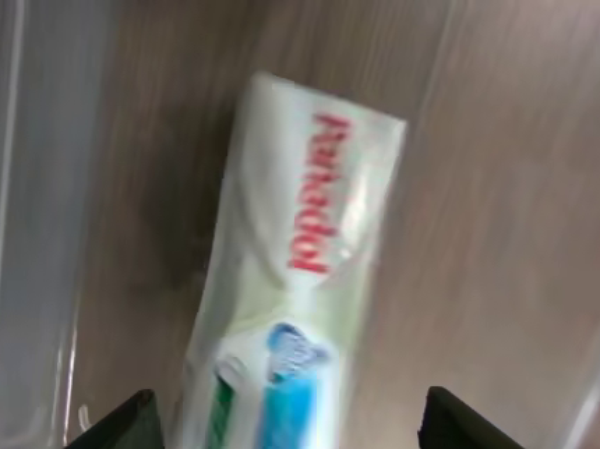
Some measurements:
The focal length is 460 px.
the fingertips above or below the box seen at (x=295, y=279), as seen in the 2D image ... below
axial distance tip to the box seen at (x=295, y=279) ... 51mm
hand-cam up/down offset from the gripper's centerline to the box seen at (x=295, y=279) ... up by 3mm
